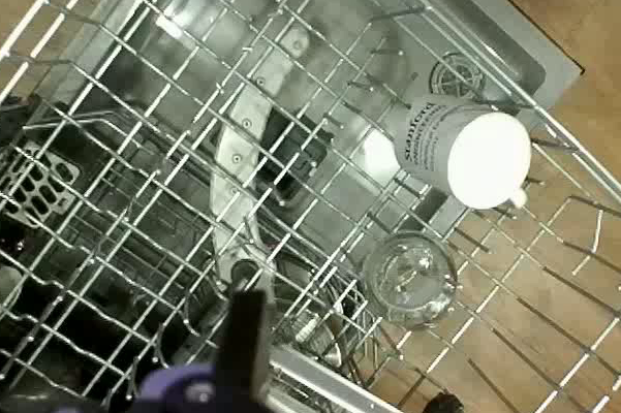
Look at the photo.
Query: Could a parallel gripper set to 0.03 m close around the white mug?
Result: No.
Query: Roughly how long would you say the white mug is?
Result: I make the white mug about 0.119 m.
